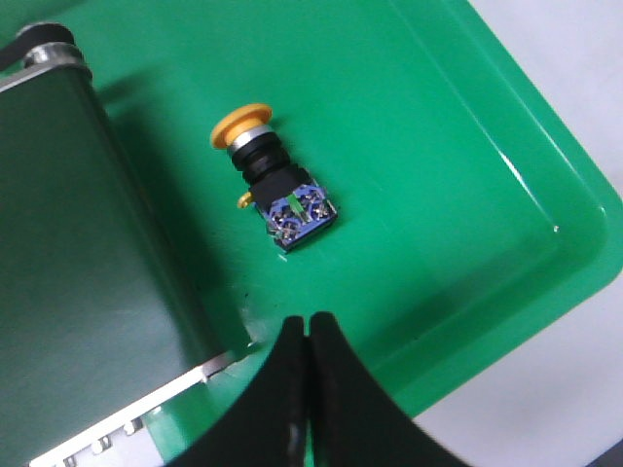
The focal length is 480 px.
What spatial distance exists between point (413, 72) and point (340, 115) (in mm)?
55

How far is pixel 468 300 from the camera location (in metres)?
0.267

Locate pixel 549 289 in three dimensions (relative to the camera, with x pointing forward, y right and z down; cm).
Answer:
(24.2, 12.1, 3.4)

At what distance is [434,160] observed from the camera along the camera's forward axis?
0.287 metres

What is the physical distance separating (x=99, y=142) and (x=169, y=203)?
0.219ft

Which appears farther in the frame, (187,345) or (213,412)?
(213,412)

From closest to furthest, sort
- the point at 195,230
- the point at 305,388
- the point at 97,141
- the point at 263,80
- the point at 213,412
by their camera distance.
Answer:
the point at 305,388, the point at 97,141, the point at 213,412, the point at 195,230, the point at 263,80

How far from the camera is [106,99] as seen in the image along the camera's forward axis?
0.288 meters

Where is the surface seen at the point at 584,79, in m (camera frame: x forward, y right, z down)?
(0.311, 0.178, -0.092)

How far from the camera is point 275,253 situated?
0.269 metres

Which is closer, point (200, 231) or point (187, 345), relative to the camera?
point (187, 345)

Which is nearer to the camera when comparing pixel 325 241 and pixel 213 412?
pixel 213 412

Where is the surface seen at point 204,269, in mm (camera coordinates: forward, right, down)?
(264, -57, 26)

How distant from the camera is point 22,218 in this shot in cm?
20.1

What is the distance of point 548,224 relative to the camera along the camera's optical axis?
28.0 centimetres

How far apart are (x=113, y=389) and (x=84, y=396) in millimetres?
11

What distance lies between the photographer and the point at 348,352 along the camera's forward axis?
93mm

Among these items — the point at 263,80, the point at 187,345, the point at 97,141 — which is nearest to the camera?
the point at 187,345

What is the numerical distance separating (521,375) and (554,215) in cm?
9.2

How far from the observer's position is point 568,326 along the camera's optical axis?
0.267 m

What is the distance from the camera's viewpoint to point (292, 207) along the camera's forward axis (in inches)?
9.74

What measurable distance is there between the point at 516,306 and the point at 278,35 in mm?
214

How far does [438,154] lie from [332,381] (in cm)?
23.0
